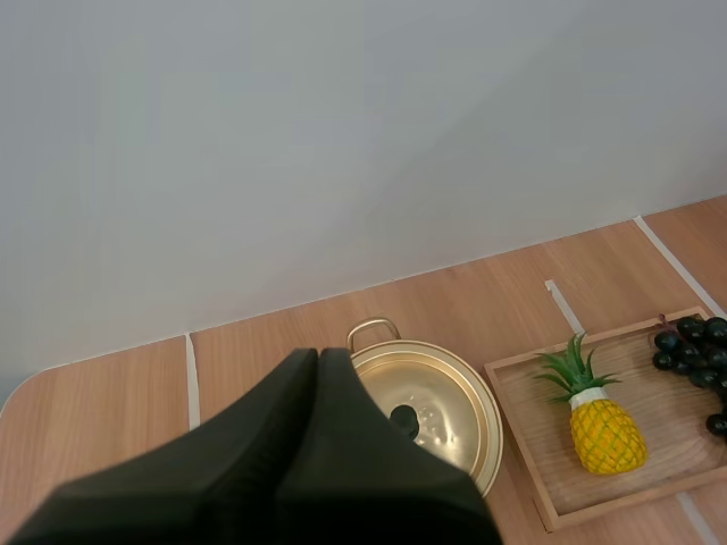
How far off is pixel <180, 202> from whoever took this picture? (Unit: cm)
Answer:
38.6 cm.
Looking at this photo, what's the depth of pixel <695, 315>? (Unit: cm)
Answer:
49.4 cm.
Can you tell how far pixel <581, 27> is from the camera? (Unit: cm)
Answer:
35.0 cm.
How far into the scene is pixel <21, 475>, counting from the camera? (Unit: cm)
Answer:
46.2 cm.
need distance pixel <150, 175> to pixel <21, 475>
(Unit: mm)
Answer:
365 mm.
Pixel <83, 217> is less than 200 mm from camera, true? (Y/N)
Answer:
N.
